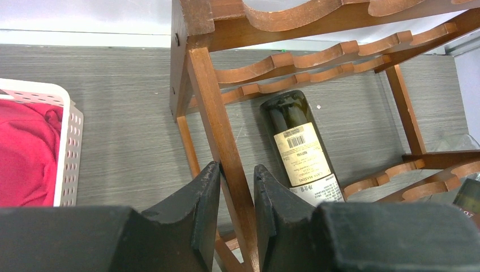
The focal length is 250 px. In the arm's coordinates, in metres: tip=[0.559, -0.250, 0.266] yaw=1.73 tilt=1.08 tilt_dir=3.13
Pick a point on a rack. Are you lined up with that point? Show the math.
Rack: pixel (215, 25)
Going straight down, the gripper lands at: (235, 166)
Offset right in the picture: about -0.018 m
Offset up in the picture: about 0.079 m
Picture right, in the arm's axes = (cos(yaw), sin(yaw)) = (cos(1.73), sin(1.73)) = (-0.159, 0.987)
Picture up, in the arm's axes = (-sin(yaw), cos(yaw)) = (-0.987, -0.159)
Move = offset right * picture right + offset up * picture up = -0.018 * (-0.159, 0.987) + 0.079 * (-0.987, -0.159) = (-0.075, -0.030) m
New position = tip + move = (0.559, -0.250) + (-0.075, -0.030) = (0.484, -0.280) m
Length of the move = sqrt((-0.075)^2 + (-0.030)^2) = 0.081 m
Lined up (within 0.02 m)? 0.081 >= 0.02, so no
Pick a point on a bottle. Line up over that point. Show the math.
Bottle: pixel (292, 130)
Going straight down, the gripper lands at: (235, 166)
Offset right in the picture: about 0.128 m
Offset up in the picture: about 0.064 m
Picture right, in the arm's axes = (cos(yaw), sin(yaw)) = (cos(1.73), sin(1.73)) = (-0.159, 0.987)
Picture up, in the arm's axes = (-sin(yaw), cos(yaw)) = (-0.987, -0.159)
Move = offset right * picture right + offset up * picture up = 0.128 * (-0.159, 0.987) + 0.064 * (-0.987, -0.159) = (-0.084, 0.116) m
New position = tip + move = (0.559, -0.250) + (-0.084, 0.116) = (0.475, -0.134) m
Length of the move = sqrt((-0.084)^2 + 0.116^2) = 0.143 m
Lined up before moving (within 0.02 m)? 0.143 >= 0.02, so no
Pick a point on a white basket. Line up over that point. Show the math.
White basket: pixel (25, 92)
Going straight down, the gripper lands at: (235, 166)
Offset right in the picture: about -0.187 m
Offset up in the picture: about 0.086 m
Picture right, in the arm's axes = (cos(yaw), sin(yaw)) = (cos(1.73), sin(1.73)) = (-0.159, 0.987)
Picture up, in the arm's axes = (-sin(yaw), cos(yaw)) = (-0.987, -0.159)
Move = offset right * picture right + offset up * picture up = -0.187 * (-0.159, 0.987) + 0.086 * (-0.987, -0.159) = (-0.055, -0.198) m
New position = tip + move = (0.559, -0.250) + (-0.055, -0.198) = (0.504, -0.448) m
Length of the move = sqrt((-0.055)^2 + (-0.198)^2) = 0.205 m
Lined up before moving (within 0.02 m)? 0.205 >= 0.02, so no
